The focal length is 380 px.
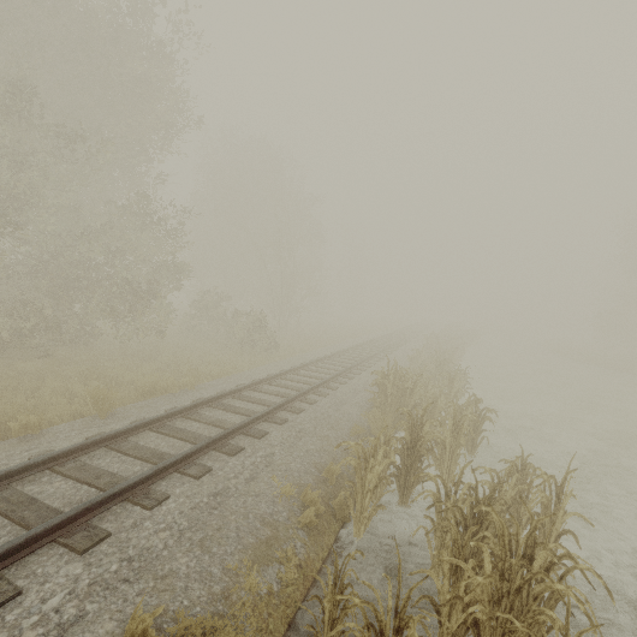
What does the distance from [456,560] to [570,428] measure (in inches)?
547

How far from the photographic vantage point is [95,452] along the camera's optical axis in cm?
637

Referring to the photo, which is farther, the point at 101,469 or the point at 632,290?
the point at 632,290

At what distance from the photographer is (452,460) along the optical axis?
8.23 metres

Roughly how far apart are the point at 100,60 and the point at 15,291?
971 centimetres

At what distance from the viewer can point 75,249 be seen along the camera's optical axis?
551 inches

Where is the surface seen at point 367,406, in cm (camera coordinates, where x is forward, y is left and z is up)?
(1159, -144, -266)

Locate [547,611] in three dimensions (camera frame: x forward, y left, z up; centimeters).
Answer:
(321, -187, -241)

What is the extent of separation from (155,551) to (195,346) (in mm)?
14693

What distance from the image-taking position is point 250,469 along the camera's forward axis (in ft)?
21.8

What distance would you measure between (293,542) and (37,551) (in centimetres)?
305

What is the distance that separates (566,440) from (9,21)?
962 inches

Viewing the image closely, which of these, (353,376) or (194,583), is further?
(353,376)

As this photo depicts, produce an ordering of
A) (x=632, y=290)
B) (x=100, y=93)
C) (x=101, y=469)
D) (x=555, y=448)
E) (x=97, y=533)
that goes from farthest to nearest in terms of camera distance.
(x=632, y=290) > (x=100, y=93) > (x=555, y=448) > (x=101, y=469) > (x=97, y=533)

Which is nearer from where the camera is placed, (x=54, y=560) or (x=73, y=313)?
(x=54, y=560)

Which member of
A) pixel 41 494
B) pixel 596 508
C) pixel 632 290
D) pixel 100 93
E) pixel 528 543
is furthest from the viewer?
pixel 632 290

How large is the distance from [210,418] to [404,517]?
4.43 meters

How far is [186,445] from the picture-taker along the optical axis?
710cm

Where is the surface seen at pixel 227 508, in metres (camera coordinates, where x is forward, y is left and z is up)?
(5.52, 1.33, -2.78)

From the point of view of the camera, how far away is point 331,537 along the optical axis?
236 inches

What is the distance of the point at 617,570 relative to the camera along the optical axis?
6.44 meters

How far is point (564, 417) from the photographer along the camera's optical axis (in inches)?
643

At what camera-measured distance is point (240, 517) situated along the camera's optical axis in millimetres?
5346
